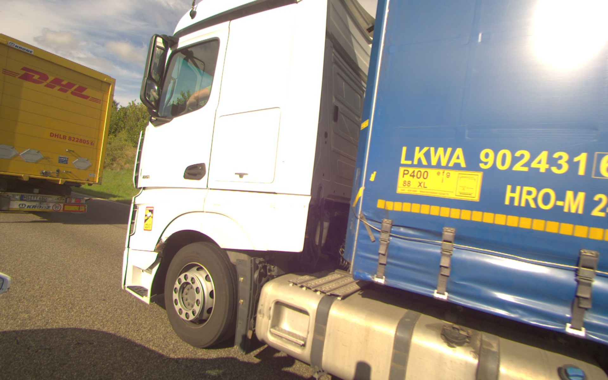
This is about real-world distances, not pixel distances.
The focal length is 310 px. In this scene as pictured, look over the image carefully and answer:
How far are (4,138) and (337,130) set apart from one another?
7.96 m

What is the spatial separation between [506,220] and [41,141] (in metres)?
9.49

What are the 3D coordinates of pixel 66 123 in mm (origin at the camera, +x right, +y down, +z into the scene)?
(-6001, -1809, 7848)

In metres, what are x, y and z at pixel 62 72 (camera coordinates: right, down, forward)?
(-5.94, -2.98, 7.66)

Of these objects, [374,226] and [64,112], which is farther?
[64,112]

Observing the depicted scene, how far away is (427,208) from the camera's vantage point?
1858 millimetres

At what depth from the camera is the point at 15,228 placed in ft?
23.0

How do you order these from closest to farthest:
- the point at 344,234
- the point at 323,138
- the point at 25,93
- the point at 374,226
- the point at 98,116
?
the point at 374,226 < the point at 323,138 < the point at 344,234 < the point at 25,93 < the point at 98,116

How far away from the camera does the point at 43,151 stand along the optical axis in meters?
7.52

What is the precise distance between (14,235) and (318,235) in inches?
281

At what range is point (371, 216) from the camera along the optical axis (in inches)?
79.2

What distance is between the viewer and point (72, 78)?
7814 millimetres

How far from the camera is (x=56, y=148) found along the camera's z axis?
775cm

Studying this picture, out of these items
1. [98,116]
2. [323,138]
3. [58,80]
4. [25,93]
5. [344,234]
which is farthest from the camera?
[98,116]

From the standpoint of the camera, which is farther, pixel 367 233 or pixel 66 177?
pixel 66 177

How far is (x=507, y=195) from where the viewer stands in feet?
6.49

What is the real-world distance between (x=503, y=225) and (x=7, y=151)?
371 inches

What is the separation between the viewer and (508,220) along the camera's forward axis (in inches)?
66.3

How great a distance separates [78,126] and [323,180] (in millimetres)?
8100

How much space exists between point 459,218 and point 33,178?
9154 mm

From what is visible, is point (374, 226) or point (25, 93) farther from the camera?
point (25, 93)

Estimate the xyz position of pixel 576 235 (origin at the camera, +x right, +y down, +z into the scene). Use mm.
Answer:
(1288, 169, 1483)

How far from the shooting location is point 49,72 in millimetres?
7419
